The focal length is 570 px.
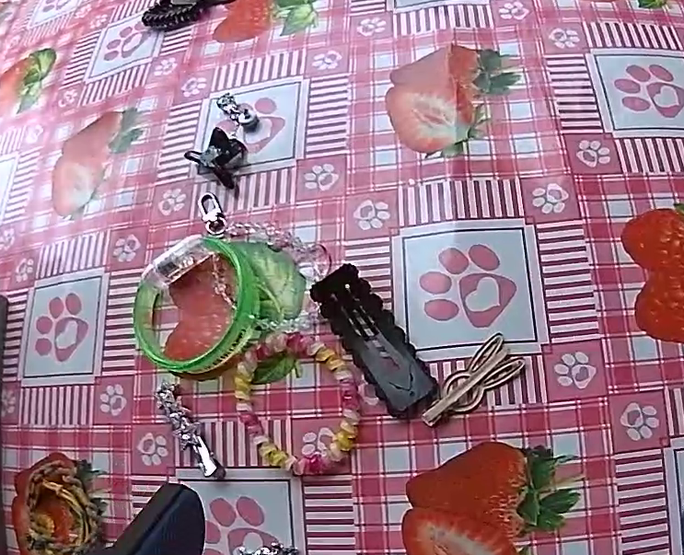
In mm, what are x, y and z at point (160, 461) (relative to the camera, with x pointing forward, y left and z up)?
(291, 103, -98)

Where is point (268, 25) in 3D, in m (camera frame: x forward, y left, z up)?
(0.393, 0.061, 0.188)

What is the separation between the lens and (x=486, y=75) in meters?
0.332

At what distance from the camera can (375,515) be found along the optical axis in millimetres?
255

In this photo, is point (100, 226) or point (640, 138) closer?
point (640, 138)

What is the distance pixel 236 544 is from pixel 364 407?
0.099 meters

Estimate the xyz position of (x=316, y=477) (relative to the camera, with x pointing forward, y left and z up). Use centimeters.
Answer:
(26.9, 1.5, -9.8)

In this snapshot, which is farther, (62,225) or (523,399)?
(62,225)

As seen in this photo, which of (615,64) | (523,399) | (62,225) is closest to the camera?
(523,399)

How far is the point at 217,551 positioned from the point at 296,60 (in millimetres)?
310

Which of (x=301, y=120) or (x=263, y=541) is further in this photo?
(x=301, y=120)

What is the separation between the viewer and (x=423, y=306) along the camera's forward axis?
11.27 inches

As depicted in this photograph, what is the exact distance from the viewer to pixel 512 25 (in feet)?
1.126

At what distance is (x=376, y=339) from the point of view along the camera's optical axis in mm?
282

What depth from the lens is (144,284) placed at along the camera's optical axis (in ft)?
1.063

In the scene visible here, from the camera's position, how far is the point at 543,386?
257 mm

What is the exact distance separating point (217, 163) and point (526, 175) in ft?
0.600

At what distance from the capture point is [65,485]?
29.5 cm

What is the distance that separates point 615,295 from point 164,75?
349 millimetres

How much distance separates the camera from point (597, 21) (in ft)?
1.081

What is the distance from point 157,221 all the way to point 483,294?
0.207 m

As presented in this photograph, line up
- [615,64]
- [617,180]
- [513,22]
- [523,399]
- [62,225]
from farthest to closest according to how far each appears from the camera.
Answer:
[62,225]
[513,22]
[615,64]
[617,180]
[523,399]

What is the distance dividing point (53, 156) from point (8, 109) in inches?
4.55
